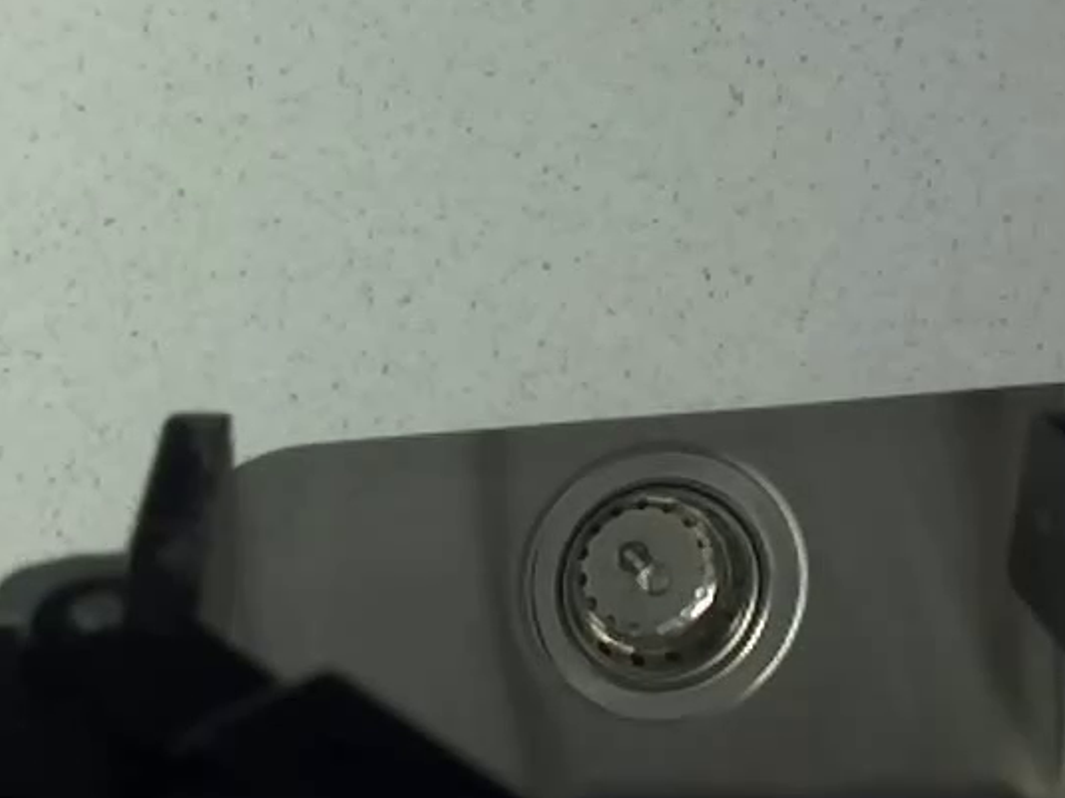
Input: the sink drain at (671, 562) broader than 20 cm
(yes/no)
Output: no
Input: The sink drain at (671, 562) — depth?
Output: ~0.608 m
